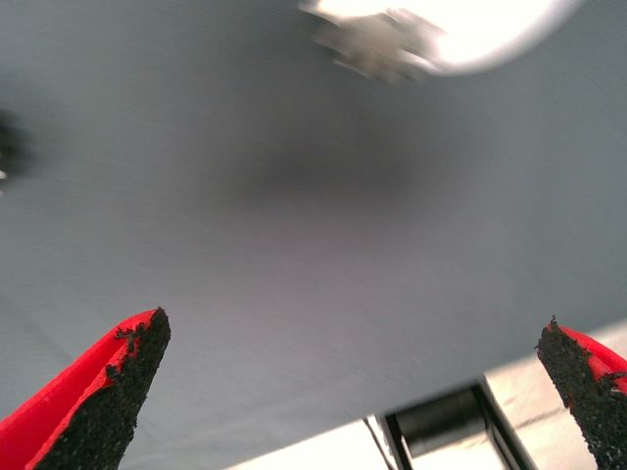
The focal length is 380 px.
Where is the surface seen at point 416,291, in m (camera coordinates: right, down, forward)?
(0.063, 0.033, 0.248)

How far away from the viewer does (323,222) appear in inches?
8.15

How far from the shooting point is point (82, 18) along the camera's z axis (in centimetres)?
14.0

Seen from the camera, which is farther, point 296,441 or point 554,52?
point 296,441

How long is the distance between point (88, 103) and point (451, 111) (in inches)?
6.39

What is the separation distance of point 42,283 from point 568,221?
305 mm

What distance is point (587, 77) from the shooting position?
0.625 ft

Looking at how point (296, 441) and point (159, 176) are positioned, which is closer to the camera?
point (159, 176)

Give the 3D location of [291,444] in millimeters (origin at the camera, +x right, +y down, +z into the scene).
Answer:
(-24, 168, 313)

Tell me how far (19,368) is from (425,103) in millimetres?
268

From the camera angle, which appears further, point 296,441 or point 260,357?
point 296,441

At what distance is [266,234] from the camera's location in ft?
0.67

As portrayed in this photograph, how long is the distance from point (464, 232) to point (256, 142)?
0.438 feet

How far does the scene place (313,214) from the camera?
203 mm

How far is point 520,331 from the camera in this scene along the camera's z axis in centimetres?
29.0

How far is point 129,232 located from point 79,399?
140 mm

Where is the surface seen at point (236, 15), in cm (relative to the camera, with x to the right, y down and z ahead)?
(-3.3, -8.8, 14.9)

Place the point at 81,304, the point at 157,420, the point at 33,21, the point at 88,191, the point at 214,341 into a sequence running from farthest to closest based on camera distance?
the point at 157,420
the point at 214,341
the point at 81,304
the point at 88,191
the point at 33,21

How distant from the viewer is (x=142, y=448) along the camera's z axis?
0.28 meters

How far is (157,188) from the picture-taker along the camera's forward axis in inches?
7.08

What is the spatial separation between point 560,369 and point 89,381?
101 mm

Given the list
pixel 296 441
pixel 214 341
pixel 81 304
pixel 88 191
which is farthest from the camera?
pixel 296 441

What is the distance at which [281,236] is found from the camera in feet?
0.68
